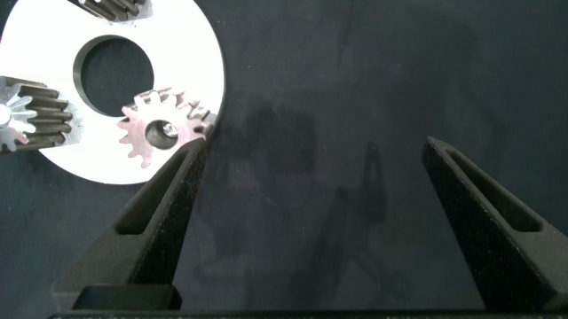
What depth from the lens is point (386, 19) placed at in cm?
18.6

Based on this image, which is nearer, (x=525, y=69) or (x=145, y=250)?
(x=145, y=250)

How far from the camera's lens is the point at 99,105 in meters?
0.188

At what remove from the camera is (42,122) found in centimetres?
16.1

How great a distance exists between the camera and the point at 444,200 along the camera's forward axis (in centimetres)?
11.0

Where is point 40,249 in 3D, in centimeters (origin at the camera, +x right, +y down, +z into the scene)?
(-17.3, 6.2, 20.0)

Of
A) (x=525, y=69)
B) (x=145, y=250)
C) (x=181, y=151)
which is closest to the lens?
(x=145, y=250)

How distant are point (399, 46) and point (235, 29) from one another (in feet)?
0.352

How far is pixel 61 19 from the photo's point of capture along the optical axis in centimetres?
17.3

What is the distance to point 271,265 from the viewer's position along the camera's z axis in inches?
8.06

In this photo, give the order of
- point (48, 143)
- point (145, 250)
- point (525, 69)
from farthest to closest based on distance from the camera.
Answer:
1. point (525, 69)
2. point (48, 143)
3. point (145, 250)

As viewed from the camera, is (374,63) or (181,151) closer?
(181,151)

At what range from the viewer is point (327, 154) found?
0.643 ft

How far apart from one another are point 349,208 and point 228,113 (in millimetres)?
105

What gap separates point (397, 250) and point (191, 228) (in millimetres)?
146

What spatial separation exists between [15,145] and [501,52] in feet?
0.981

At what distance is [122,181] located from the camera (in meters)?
0.186

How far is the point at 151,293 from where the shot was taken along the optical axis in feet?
0.205

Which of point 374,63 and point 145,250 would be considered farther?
point 374,63

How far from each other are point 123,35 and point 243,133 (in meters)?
0.094

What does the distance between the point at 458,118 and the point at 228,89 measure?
0.511ft

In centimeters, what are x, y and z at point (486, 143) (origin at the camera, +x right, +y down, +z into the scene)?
(13.7, -1.2, 19.7)

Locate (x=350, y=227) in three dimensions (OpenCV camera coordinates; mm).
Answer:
(44, 47, 203)
